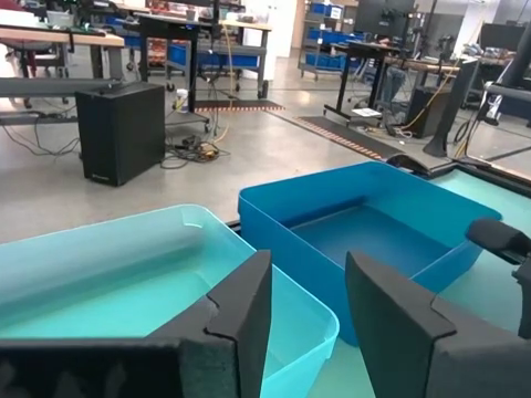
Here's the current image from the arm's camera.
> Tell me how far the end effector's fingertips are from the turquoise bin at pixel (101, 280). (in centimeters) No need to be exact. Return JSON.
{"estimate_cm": 27}
